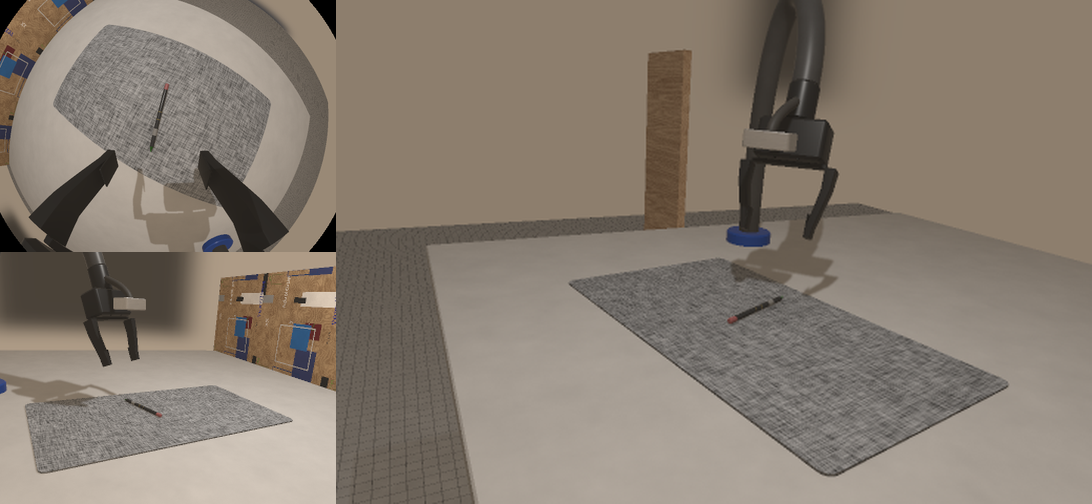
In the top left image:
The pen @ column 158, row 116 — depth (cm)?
The camera is 20.6 cm from the pen @ column 158, row 116.
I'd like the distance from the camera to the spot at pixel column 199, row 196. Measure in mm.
Maybe 205 mm.
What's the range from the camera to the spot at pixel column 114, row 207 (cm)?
Maybe 20.2 cm.
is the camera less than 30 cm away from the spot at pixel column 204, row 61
Yes.
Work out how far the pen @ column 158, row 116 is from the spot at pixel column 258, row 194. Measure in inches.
Looks like 12.8 in.
